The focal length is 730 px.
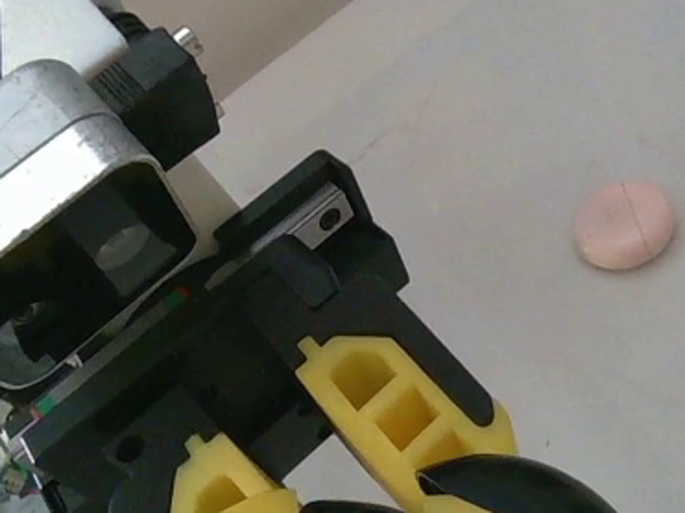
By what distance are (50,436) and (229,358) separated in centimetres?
3.9

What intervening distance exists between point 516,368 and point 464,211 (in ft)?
0.38

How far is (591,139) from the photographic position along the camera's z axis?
424mm

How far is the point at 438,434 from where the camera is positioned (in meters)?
0.13

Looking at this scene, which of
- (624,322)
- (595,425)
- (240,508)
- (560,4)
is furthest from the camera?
(560,4)

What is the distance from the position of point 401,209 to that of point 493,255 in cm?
8.3

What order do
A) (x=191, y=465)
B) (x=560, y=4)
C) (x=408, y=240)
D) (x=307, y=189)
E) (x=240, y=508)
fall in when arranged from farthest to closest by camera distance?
1. (x=560, y=4)
2. (x=408, y=240)
3. (x=307, y=189)
4. (x=191, y=465)
5. (x=240, y=508)

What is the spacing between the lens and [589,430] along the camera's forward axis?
325 mm

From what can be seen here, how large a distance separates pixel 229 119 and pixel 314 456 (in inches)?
14.18

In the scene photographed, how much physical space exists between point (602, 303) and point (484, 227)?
0.09m

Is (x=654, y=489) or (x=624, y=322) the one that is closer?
(x=654, y=489)

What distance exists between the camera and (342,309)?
14.7 cm

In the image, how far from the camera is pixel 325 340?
14.5 centimetres

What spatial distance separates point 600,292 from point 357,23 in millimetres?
374

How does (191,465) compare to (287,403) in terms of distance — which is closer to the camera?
(191,465)

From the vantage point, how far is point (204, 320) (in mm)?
151

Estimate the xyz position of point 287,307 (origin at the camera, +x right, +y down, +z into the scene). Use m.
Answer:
(-0.011, 0.011, 0.150)

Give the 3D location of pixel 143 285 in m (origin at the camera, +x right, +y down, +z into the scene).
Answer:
(-0.036, 0.005, 0.130)

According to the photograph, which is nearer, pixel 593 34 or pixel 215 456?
pixel 215 456

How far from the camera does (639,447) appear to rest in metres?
0.31

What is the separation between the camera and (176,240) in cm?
12.7

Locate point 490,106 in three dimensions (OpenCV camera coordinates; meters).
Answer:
(0.099, -0.101, 0.486)

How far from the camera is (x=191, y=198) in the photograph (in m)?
0.15
